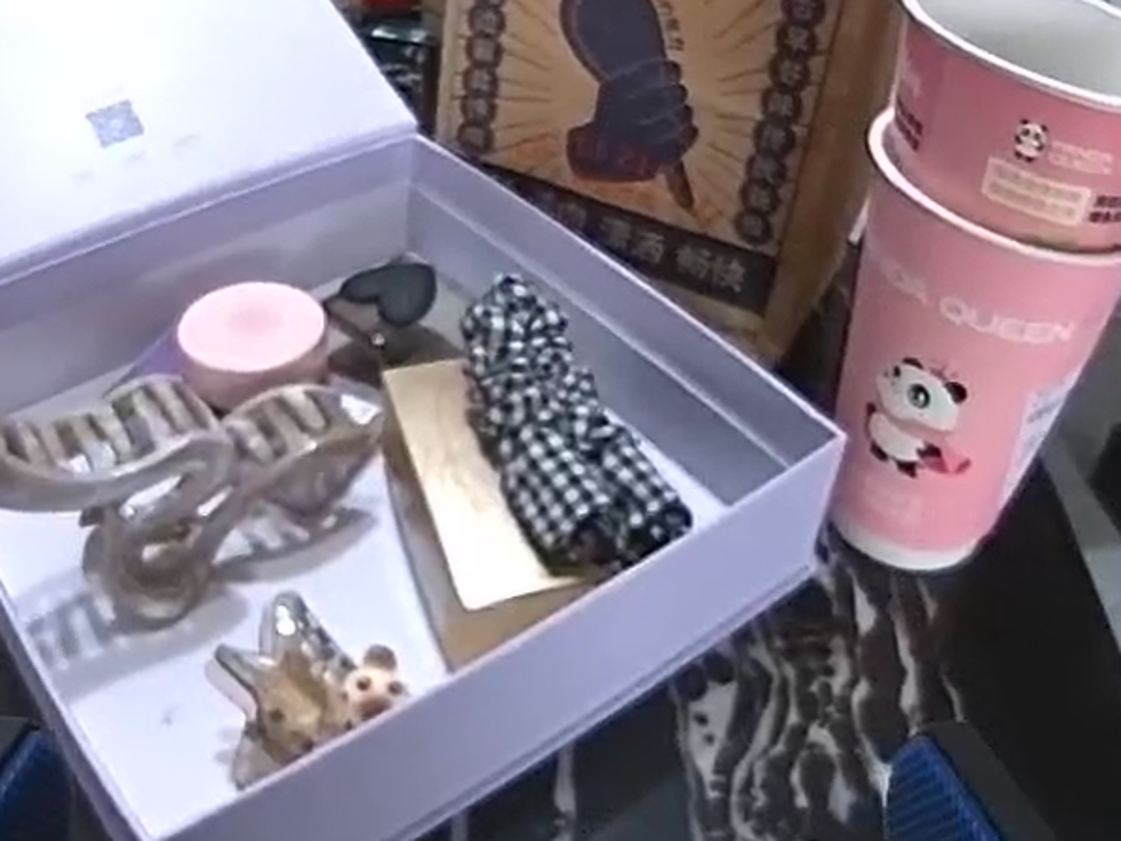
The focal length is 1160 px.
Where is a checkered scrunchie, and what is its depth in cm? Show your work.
Position in the image: (563, 422)
Edge pixels: (493, 470), (602, 399)
Span in the image = sqrt((602 - 493)**2 + (470 - 399)**2) = 130 px
True span ~ 3.6 cm
Depth = focal length * true span / span in the image = 1160 * 3.6 / 130 = 32.1 cm
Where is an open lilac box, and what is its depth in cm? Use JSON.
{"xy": [506, 761], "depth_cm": 28.6}
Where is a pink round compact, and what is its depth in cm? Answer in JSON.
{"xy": [247, 332], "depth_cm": 37.5}
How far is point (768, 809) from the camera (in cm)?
29.1
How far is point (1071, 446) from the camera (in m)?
1.443
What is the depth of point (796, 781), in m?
0.298
